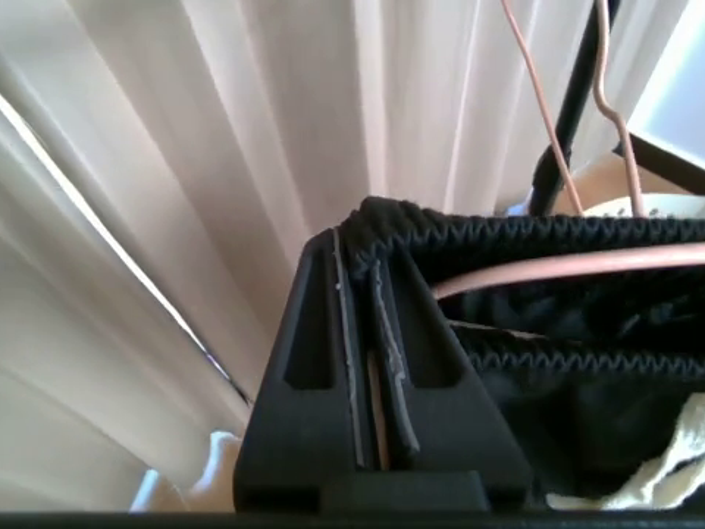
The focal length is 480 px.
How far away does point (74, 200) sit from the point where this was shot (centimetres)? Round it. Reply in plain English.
49cm or so.
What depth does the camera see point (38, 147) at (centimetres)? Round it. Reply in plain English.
44cm, roughly.
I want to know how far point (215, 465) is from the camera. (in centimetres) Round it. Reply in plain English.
I'd say 109cm.
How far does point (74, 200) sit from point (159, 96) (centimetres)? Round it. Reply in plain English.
Roughly 14cm in a straight line.
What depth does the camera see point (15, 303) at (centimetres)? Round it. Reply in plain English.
Close to 52cm.
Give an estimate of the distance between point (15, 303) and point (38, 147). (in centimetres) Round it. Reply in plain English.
approx 19cm
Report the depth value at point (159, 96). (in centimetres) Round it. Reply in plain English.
It's roughly 49cm from the lens.
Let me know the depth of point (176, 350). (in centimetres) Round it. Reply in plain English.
75cm from the camera.
